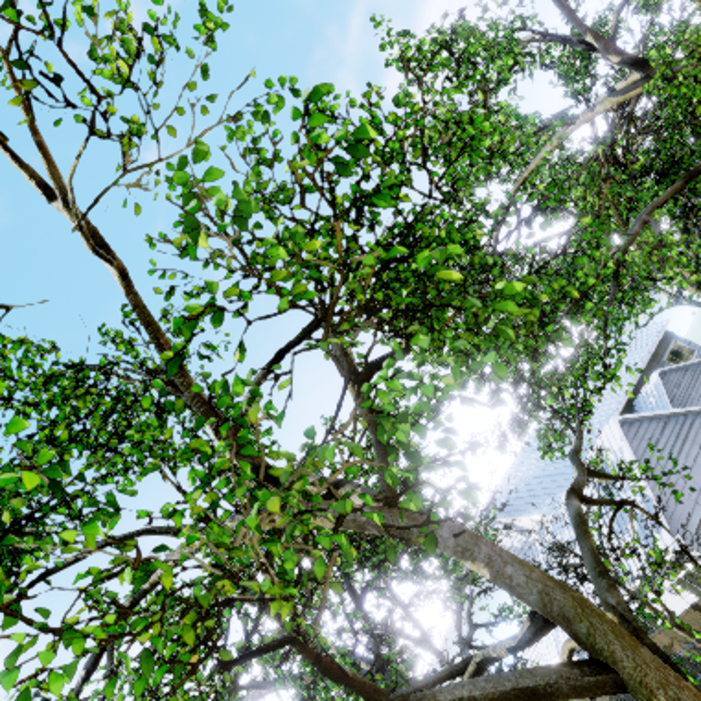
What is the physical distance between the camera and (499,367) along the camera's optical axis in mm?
3595

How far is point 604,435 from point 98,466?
21948 mm

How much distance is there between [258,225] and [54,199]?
252cm

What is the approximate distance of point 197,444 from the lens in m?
3.79

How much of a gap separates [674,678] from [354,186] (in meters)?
5.60

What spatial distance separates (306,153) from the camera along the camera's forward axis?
6.83 m

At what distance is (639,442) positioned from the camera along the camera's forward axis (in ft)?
76.3

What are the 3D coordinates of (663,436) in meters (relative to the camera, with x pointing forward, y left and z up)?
(23.42, -11.53, -3.02)

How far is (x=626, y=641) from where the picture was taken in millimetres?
5796

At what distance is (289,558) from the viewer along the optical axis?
407cm

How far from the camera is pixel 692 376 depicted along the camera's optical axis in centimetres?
3153

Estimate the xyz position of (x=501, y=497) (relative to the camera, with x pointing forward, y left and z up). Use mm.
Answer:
(34704, -8206, -7894)

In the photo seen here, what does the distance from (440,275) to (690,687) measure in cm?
459

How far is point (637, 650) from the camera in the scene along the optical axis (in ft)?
18.8

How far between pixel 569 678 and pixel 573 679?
3 cm

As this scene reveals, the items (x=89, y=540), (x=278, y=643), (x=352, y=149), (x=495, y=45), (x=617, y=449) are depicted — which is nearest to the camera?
(x=89, y=540)

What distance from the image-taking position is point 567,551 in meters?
21.5

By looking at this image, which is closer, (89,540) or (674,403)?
(89,540)

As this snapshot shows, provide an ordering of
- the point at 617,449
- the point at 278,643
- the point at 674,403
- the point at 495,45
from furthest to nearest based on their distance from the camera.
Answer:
1. the point at 674,403
2. the point at 617,449
3. the point at 495,45
4. the point at 278,643

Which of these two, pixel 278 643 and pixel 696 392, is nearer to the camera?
pixel 278 643

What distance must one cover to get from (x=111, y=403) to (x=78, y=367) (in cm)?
105

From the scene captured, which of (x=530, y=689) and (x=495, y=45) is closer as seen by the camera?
(x=530, y=689)

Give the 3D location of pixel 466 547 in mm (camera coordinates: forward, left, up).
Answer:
(6470, -1159, -1973)
